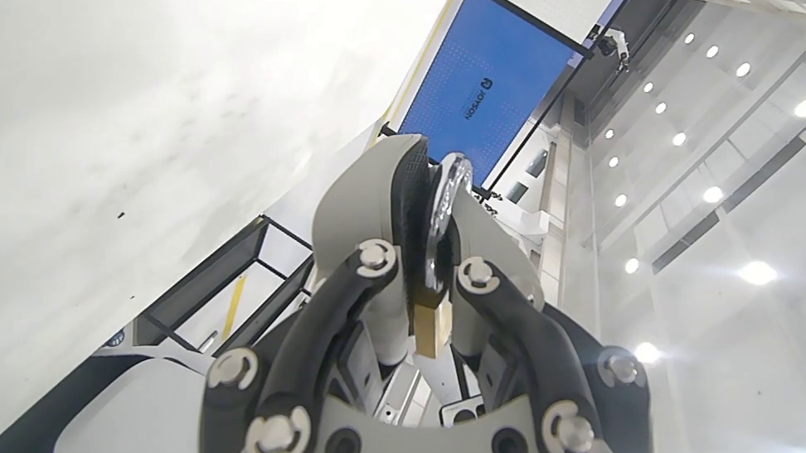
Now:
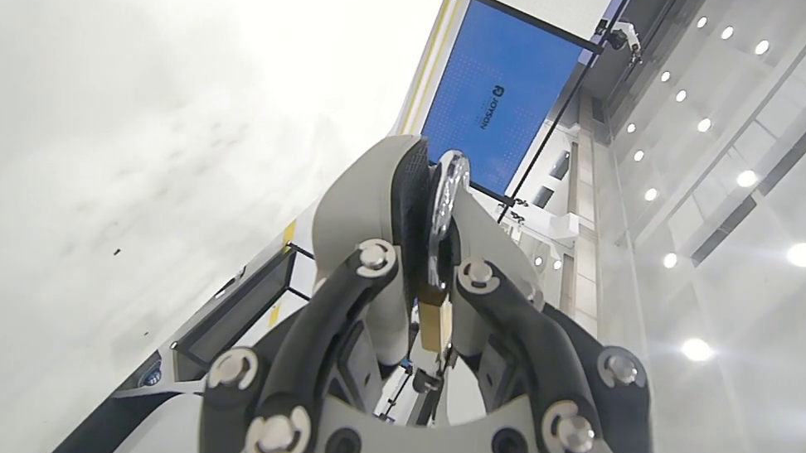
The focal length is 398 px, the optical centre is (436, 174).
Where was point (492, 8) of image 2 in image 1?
[489, 0]
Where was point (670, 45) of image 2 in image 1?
[656, 57]
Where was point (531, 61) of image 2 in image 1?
[522, 58]
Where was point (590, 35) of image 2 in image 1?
[583, 38]
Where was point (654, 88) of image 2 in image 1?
[636, 97]
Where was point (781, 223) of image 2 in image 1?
[741, 240]
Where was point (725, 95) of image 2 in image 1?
[702, 112]
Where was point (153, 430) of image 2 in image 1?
[122, 392]
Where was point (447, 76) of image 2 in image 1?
[437, 63]
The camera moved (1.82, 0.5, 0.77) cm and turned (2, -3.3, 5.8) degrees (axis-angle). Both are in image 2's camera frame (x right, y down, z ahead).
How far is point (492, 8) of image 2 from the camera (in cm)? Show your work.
Match in image 1: (489, 0)
Lens distortion: small
With the camera's turn undone = (489, 0) rotated by (-2, 3.3, -5.8) degrees = (494, 9)
Shift in x = 494 - 492 = 2 px, too small to triangulate
Depth ≈ 291.7 cm
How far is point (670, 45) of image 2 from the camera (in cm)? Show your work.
Match in image 1: (656, 57)
Lens distortion: small
With the camera's turn undone = (656, 57) rotated by (-2, 3.3, -5.8) degrees = (672, 45)
Shift in x = 672 - 670 = 2 px, too small to triangulate
Depth ≈ 723.9 cm
